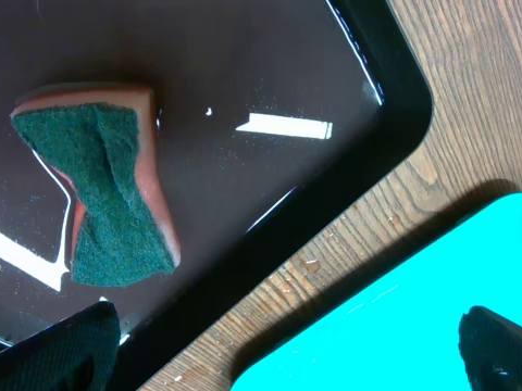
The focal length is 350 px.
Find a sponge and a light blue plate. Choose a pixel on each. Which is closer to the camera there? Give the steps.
Sponge: pixel (85, 128), depth ≈ 14.1 cm
Light blue plate: pixel (380, 345), depth ≈ 31.3 cm
Depths: 14.1 < 31.3
Closer to the camera: sponge
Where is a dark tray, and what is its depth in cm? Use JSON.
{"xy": [305, 59], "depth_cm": 18.7}
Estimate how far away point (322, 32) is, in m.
0.184
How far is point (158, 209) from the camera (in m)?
0.176
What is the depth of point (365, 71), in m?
0.200
